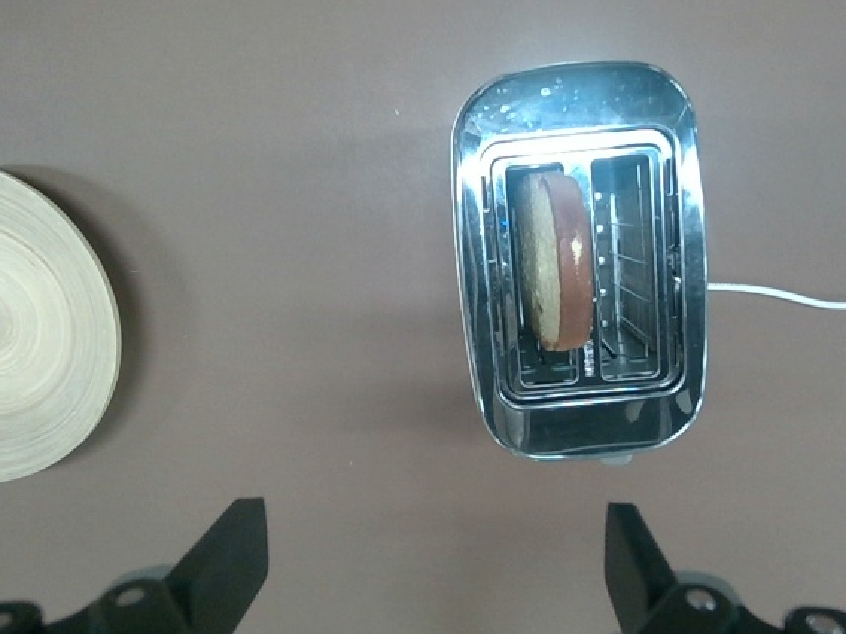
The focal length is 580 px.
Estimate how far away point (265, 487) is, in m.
0.579
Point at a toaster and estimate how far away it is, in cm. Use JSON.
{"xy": [611, 125], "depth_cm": 34.3}
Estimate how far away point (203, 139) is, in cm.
52.5
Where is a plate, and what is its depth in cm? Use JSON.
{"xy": [61, 341], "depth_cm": 54.9}
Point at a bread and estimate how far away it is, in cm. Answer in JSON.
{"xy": [554, 243], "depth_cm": 30.9}
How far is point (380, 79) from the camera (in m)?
0.515
